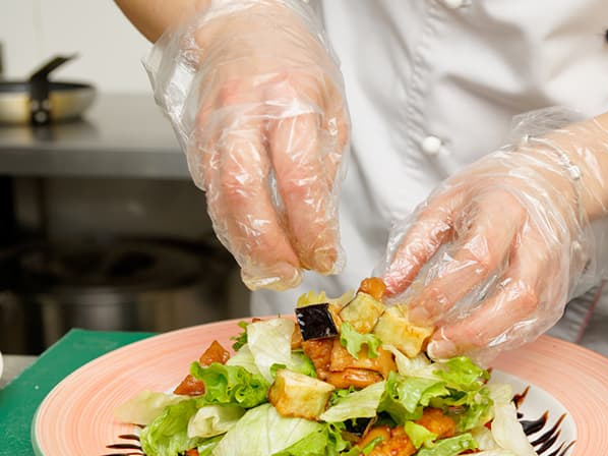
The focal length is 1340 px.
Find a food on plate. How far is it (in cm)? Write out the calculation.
Pixel: (340, 415)
Endpoints: (126, 403), (523, 431)
Span in pixels = √((523 - 126)² + (431 - 403)²) = 398 px
True span ≈ 18.8 cm
Distance = focal length · true span / span in pixels = 1340 · 18.8 / 398 = 63.3 cm
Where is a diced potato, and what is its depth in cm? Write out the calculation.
Pixel: (299, 395)
Endpoints: (270, 389), (327, 400)
Span in pixels = √((327 - 270)² + (400 - 389)²) = 58 px
True span ≈ 2.7 cm
Distance = focal length · true span / span in pixels = 1340 · 2.7 / 58 = 62.4 cm
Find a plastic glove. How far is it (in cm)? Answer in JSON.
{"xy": [517, 237], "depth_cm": 67.7}
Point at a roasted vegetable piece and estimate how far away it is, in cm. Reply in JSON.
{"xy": [396, 445], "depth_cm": 62.2}
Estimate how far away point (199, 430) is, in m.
0.635
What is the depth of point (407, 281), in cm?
67.4
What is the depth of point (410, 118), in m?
0.835
